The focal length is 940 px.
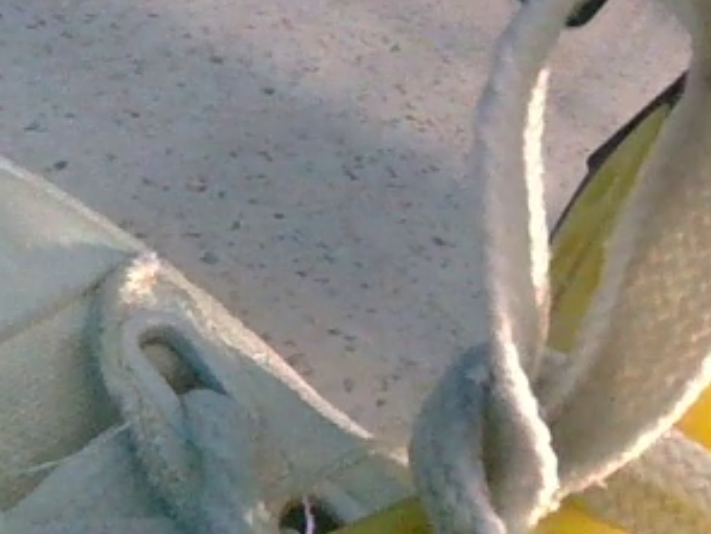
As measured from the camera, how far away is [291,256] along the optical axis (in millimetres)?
232

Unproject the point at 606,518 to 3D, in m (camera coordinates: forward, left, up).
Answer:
(0.083, -0.023, -0.022)

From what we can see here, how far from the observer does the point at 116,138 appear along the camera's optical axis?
23.5 centimetres

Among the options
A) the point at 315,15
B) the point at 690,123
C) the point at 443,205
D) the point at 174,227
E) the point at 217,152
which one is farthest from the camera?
the point at 315,15

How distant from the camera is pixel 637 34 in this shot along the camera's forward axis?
481 millimetres

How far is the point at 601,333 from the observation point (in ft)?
0.253

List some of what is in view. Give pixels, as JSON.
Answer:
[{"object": "white lace", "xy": [654, 236]}]

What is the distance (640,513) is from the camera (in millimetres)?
83

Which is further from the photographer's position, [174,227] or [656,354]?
[174,227]

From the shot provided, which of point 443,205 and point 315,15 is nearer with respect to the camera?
point 443,205

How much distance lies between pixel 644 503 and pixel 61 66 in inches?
8.01

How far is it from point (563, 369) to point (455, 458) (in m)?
0.012

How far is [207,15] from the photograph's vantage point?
0.965 ft

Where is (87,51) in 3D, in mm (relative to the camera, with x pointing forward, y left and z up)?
(254, 70, 57)

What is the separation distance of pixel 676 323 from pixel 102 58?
21.1 centimetres

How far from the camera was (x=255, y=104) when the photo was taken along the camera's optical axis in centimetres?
27.2

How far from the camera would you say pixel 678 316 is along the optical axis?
0.242ft
